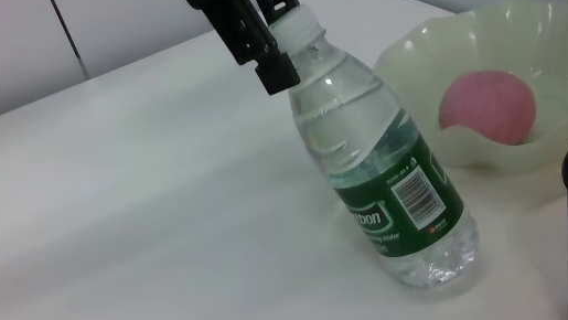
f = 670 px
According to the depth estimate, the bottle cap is 36.5 cm from the camera.
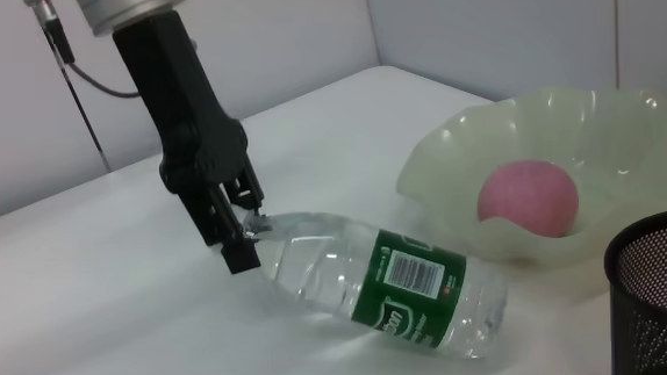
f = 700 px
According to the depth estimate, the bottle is 40.6 cm from the camera.
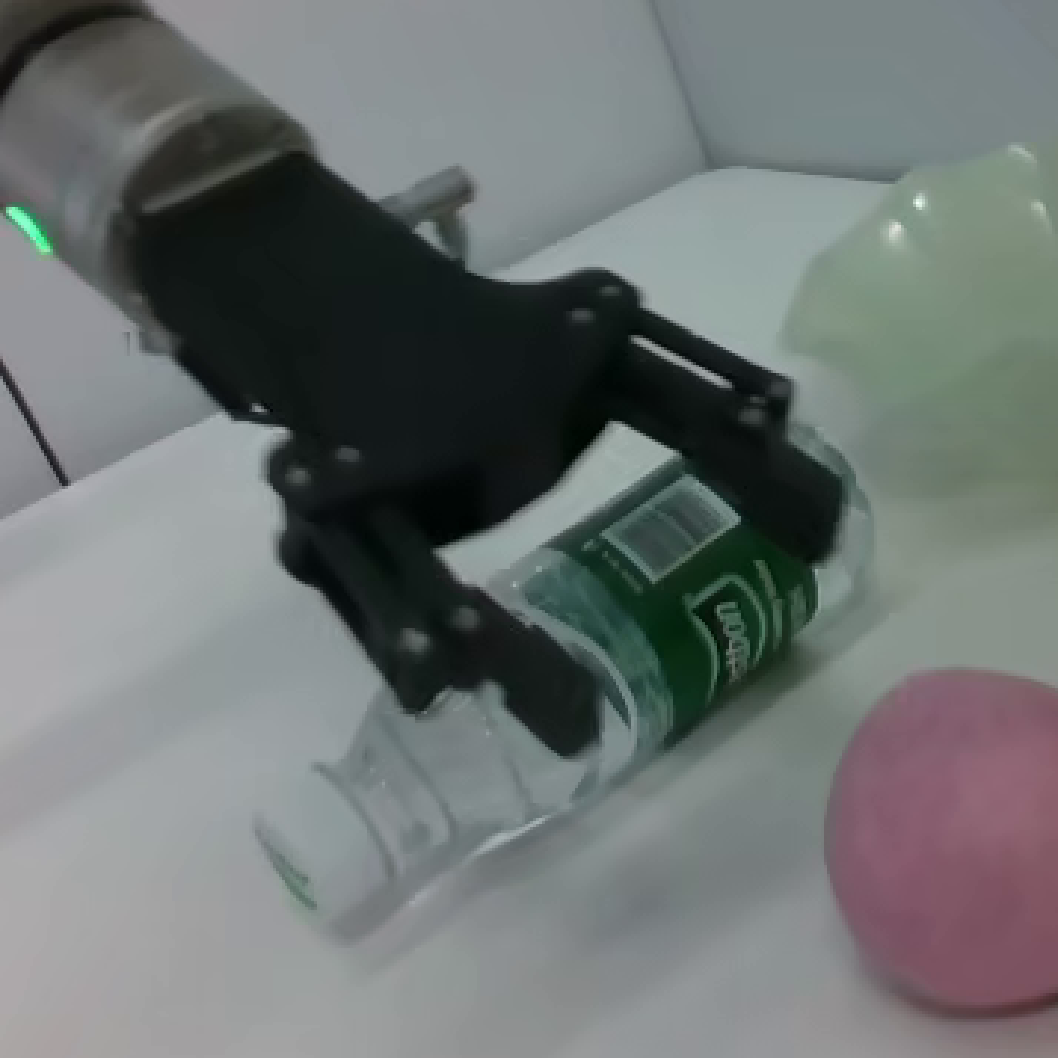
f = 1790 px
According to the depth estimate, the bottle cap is 42.1 cm from the camera.
